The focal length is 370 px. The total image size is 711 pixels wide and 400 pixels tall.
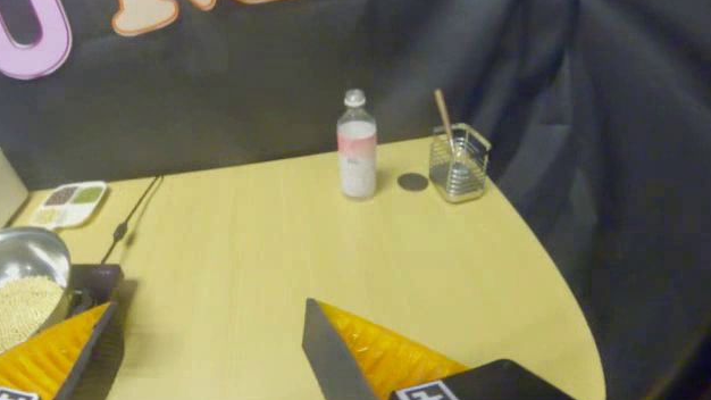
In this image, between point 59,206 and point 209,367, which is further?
point 59,206

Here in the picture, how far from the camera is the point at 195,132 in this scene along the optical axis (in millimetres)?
641

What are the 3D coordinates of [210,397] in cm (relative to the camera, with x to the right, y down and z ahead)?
(-12.1, 23.3, 30.2)

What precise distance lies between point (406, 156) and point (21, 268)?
0.715 meters

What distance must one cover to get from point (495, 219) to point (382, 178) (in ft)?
0.724

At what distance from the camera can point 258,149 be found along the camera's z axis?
2.298 feet

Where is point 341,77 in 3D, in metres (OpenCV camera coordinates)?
(-0.015, -0.249, 0.636)

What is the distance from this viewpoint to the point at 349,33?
0.582 meters

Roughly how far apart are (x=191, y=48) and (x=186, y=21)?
0.057 m

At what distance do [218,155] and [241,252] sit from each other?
0.979ft

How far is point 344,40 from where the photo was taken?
1.933 feet

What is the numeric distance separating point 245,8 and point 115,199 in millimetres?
485

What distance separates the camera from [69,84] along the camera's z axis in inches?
19.58

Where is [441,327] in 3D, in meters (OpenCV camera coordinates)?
(0.110, 0.163, 0.394)

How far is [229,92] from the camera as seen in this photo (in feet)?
1.984

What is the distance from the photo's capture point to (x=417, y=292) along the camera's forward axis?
1.440 feet

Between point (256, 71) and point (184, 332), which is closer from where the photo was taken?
point (184, 332)

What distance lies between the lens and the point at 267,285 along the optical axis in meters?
0.439

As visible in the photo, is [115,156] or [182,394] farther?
[115,156]

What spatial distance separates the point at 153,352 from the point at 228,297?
0.121m

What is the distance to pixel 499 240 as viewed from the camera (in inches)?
20.17
